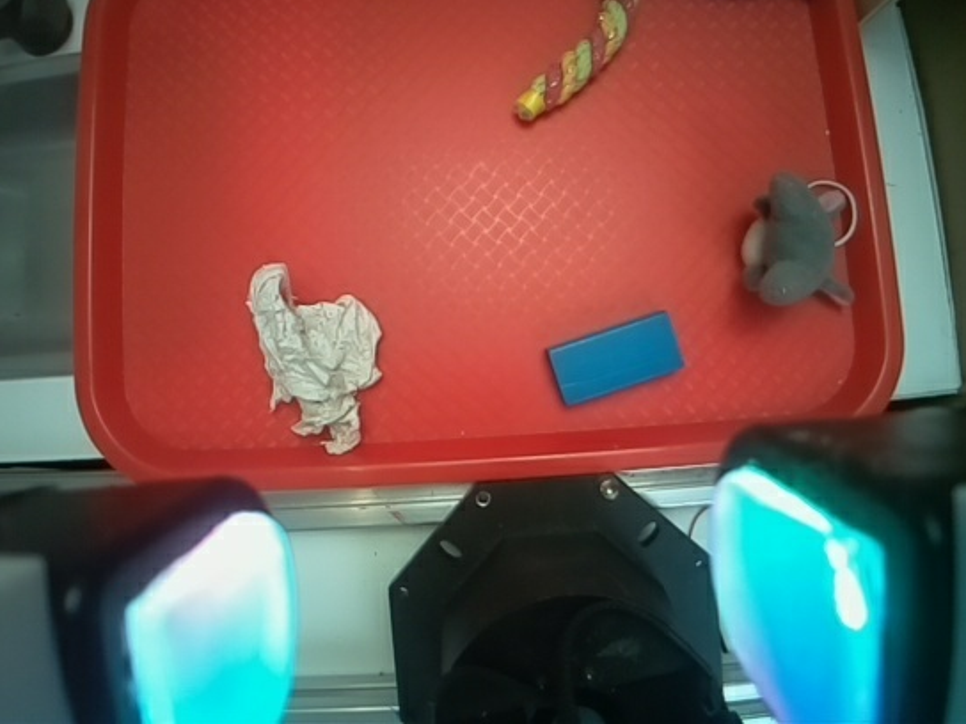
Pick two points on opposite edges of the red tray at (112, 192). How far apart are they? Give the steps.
Real span ≈ 40.0 cm
Edge pixels: (75, 213), (879, 161)
Span in the image = sqrt((879 - 75)^2 + (213 - 161)^2) = 806 px
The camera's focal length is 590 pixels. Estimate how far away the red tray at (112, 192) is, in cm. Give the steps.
Distance from the camera = focal length * real span / span in the image = 590 * 40.0 / 806 = 29.3 cm
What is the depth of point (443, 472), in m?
0.270
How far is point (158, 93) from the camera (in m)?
0.291
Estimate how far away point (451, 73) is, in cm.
29.8
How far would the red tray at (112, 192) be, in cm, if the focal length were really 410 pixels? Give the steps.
Distance from the camera = focal length * real span / span in the image = 410 * 40.0 / 806 = 20.3 cm
